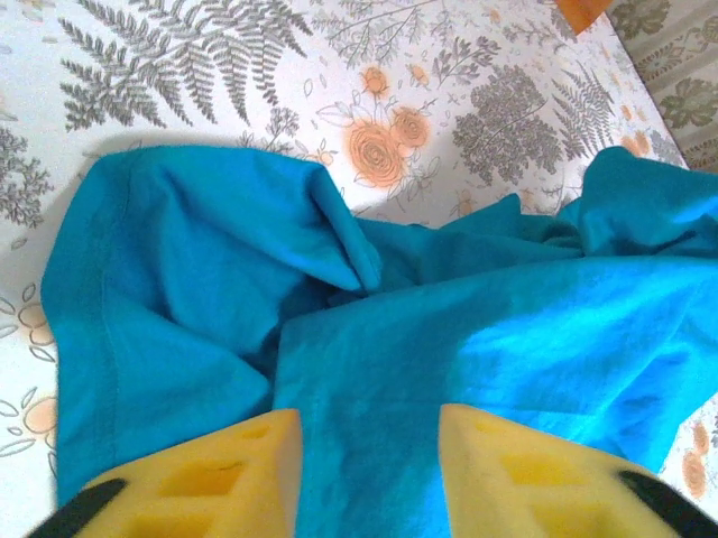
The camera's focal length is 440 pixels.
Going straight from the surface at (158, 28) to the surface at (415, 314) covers 192 mm.
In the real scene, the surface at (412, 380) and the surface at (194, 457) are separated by 126 mm, point to point.
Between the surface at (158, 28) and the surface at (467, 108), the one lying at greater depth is the surface at (467, 108).
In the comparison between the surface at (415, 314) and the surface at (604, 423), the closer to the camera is the surface at (415, 314).
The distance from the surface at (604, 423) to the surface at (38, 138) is 317 mm.
